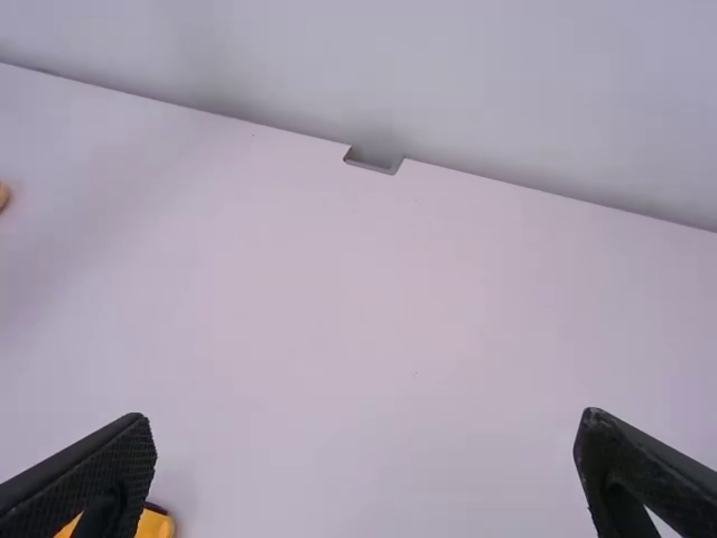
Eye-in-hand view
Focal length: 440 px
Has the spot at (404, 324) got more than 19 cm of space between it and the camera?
yes
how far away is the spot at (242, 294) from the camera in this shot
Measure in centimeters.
~40.4 cm
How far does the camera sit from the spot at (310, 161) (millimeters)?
~504 mm
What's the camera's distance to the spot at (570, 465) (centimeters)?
~30.7 cm
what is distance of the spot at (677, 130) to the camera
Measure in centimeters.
~38.1 cm
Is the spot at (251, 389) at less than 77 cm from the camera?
yes
